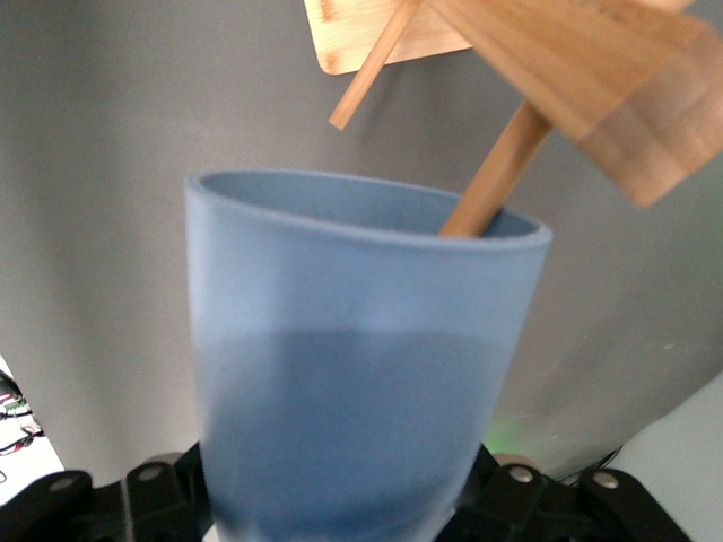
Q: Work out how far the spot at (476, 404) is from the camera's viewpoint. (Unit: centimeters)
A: The spot at (476, 404) sits about 9.6 cm away.
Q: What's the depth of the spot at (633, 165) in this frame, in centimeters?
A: The camera is 7.1 cm from the spot at (633, 165).
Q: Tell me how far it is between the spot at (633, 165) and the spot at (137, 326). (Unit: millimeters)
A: About 632 mm apart.
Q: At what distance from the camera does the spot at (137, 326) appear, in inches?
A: Close to 23.1 in.
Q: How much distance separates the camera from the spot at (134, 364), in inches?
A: Roughly 25.3 in.
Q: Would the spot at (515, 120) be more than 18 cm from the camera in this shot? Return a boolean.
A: False
